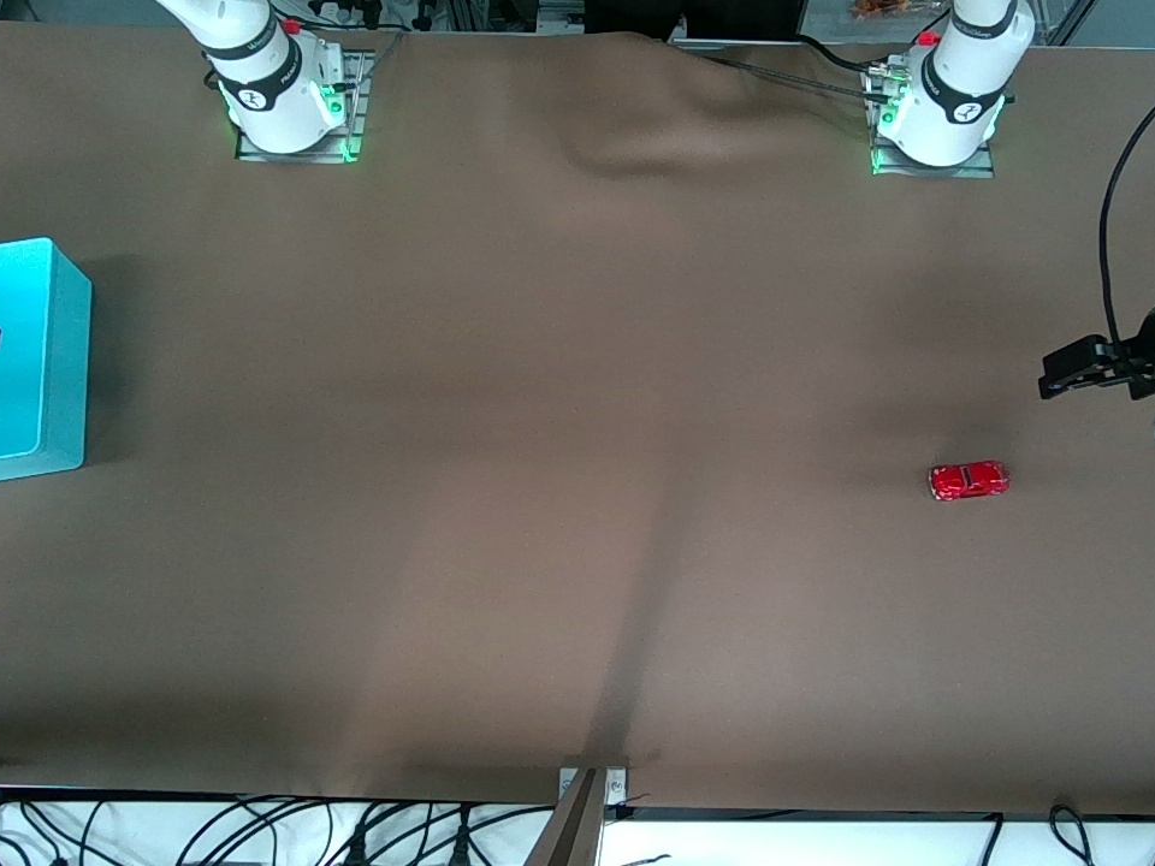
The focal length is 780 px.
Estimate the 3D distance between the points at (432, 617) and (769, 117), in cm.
91.9
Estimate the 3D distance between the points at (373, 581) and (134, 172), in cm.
78.6
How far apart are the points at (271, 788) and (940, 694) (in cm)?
84.0
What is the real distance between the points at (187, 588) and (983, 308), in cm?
118.7
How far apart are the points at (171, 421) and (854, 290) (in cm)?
101.1
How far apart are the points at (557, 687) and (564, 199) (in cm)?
71.9
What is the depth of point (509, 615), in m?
1.027
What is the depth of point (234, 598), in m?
1.034
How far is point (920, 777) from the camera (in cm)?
96.3
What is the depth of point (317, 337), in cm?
115.1
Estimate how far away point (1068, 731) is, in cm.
98.3
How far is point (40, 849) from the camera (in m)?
0.943
